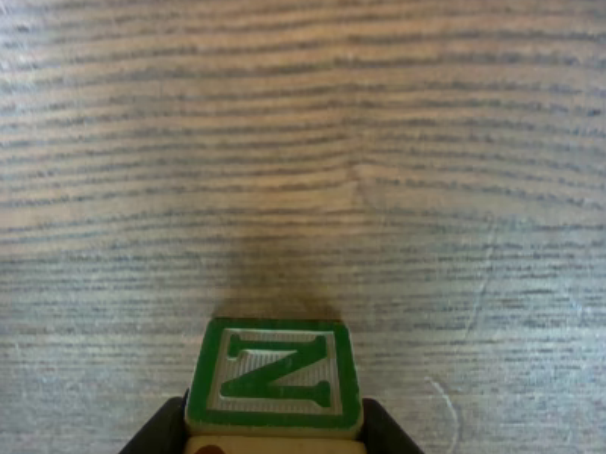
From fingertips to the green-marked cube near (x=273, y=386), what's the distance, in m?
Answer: 0.014 meters
